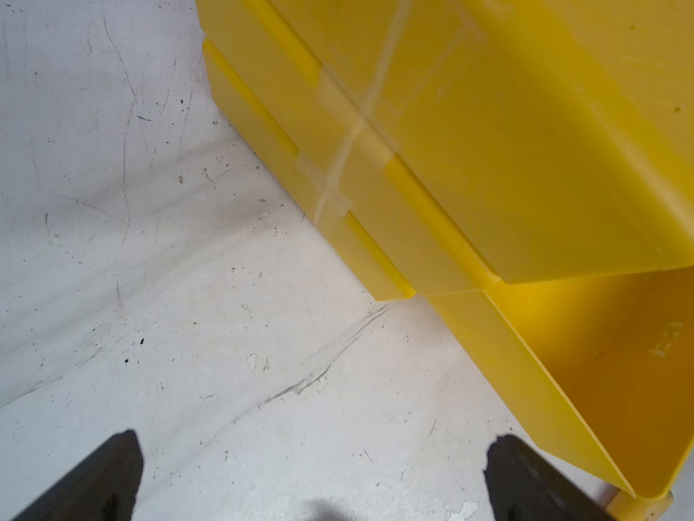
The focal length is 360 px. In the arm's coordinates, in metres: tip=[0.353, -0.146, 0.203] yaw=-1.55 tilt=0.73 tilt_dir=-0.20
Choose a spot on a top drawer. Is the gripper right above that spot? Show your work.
Top drawer: pixel (593, 83)
Where the gripper would land: (272, 385)
Error right in the image ≈ 0.057 m
Error up in the image ≈ 0.081 m
Image right, in the arm's axes = (cos(yaw), sin(yaw)) = (cos(-1.55), sin(-1.55)) = (0.021, -1.000)
Image up, in the arm's axes = (-sin(yaw), cos(yaw)) = (1.000, 0.021)
Move = error right * image right + error up * image up = 0.057 * (0.021, -1.000) + 0.081 * (1.000, 0.021) = (0.082, -0.055) m
Goal = tip + move = (0.353, -0.146) + (0.082, -0.055) = (0.435, -0.201) m
Length of the move = sqrt(0.082^2 + (-0.055)^2) = 0.099 m
Lined up (within 0.02 m)? 0.099 >= 0.02, so no
